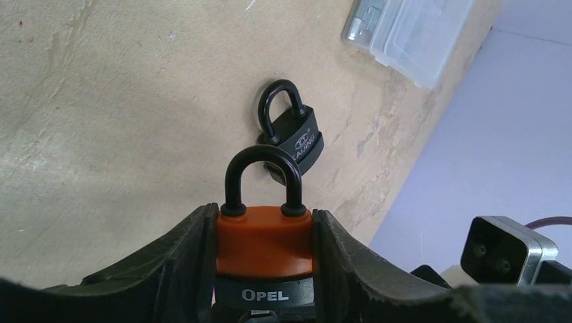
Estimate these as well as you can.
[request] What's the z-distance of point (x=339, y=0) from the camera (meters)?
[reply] 0.266 meters
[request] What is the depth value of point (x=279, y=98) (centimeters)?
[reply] 26.2 centimeters
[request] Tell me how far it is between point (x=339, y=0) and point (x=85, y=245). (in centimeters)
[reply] 25.4 centimeters
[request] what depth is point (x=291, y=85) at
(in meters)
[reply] 0.245 meters
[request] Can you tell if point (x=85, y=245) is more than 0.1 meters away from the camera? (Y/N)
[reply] Y
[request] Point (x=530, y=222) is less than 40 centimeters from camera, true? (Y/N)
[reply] N
